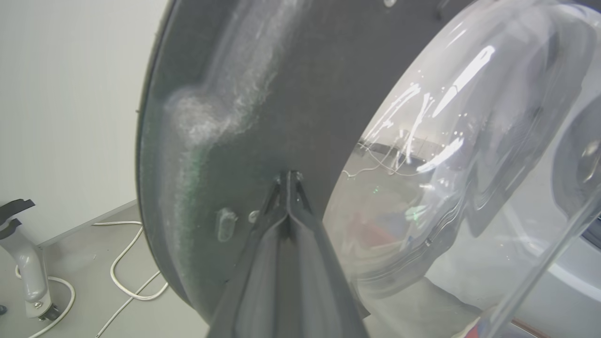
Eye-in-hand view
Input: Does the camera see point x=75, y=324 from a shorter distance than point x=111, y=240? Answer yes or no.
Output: Yes
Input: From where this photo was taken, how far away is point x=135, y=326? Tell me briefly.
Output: Estimated at 53 centimetres.
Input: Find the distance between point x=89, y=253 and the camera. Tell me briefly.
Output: Depth: 69 centimetres.
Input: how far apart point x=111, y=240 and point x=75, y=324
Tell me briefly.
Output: About 27 centimetres.
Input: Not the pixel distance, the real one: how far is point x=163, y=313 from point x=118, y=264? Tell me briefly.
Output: 24 centimetres
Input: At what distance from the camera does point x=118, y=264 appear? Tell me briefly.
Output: Approximately 66 centimetres.
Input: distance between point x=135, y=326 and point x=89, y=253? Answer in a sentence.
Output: They're about 32 centimetres apart.
